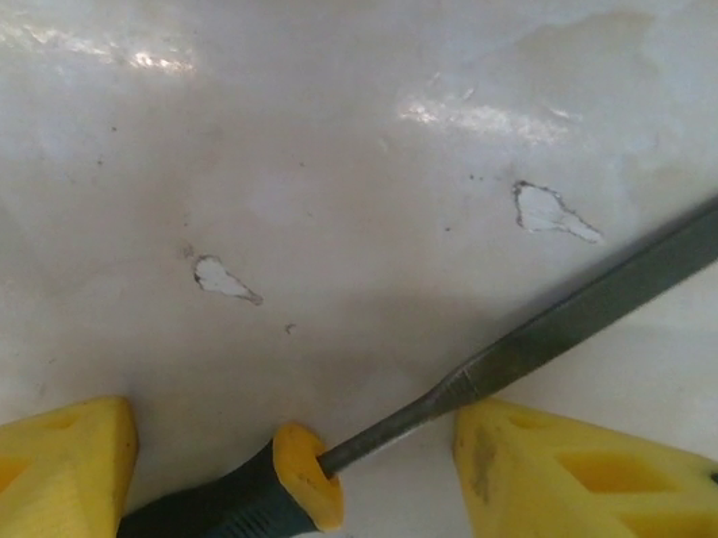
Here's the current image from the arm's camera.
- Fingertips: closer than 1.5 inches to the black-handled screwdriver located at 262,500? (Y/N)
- Y.
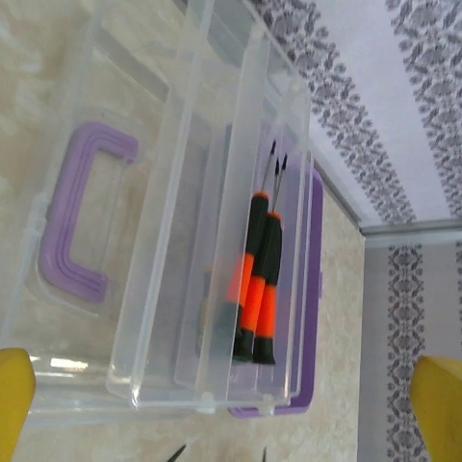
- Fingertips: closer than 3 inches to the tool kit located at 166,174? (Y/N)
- N.
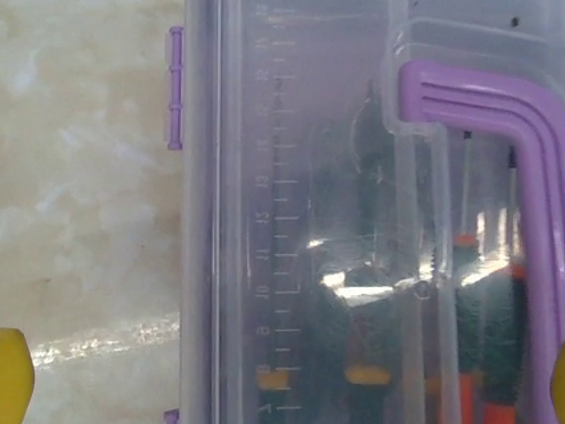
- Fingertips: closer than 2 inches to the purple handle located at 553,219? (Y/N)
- N.
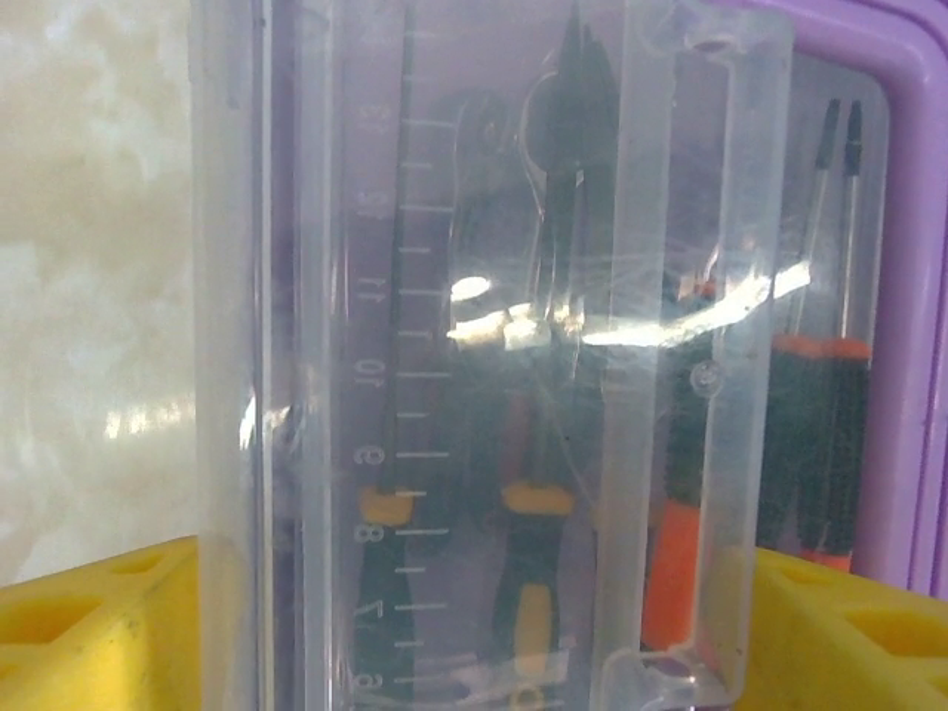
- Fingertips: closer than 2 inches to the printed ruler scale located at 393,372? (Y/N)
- Y.
